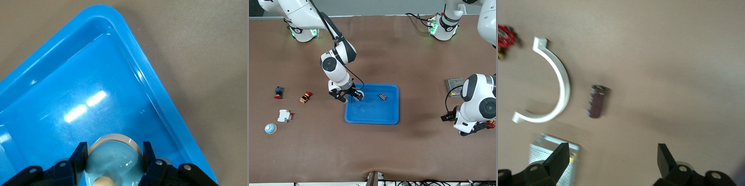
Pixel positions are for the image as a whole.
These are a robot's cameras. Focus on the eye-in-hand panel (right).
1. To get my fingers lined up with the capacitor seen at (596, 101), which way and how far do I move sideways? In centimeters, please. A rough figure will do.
4 cm to the left
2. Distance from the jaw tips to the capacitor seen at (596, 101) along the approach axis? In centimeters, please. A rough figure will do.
13 cm
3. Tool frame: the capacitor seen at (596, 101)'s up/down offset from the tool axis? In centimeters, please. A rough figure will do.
4 cm up
